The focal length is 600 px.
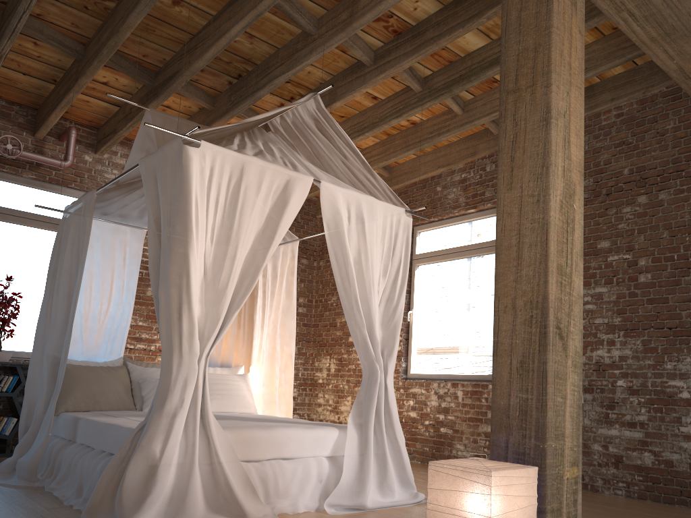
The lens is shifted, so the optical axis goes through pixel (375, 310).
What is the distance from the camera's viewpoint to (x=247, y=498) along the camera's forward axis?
10.9 feet

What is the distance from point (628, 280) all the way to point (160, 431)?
12.5 feet

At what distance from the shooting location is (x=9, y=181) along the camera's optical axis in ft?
19.1

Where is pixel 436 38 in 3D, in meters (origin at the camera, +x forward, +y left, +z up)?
(4.37, -0.45, 2.00)

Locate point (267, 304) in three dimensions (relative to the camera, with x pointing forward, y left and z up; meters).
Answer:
(5.88, 1.06, 0.06)

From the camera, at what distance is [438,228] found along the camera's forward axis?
6.74 m

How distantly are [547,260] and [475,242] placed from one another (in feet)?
12.6

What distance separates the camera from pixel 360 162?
13.8ft

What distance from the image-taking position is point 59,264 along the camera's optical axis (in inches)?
181

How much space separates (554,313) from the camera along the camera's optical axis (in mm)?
2510

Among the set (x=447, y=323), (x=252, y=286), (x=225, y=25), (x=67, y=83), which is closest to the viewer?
(x=252, y=286)

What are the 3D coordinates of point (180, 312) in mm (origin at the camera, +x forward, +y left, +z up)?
(3178, 1039, -12)

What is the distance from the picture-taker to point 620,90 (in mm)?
5153

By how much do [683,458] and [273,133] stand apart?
3.92 meters

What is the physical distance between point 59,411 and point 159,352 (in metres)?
2.24

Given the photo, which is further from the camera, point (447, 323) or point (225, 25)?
point (447, 323)

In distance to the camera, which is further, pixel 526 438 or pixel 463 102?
pixel 463 102

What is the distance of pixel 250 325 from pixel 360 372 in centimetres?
175

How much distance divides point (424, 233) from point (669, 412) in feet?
10.9

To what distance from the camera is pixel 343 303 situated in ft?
13.3

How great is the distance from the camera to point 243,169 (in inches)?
136

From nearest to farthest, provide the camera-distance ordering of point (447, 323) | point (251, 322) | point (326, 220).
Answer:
point (326, 220) < point (251, 322) < point (447, 323)

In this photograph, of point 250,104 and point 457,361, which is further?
point 457,361
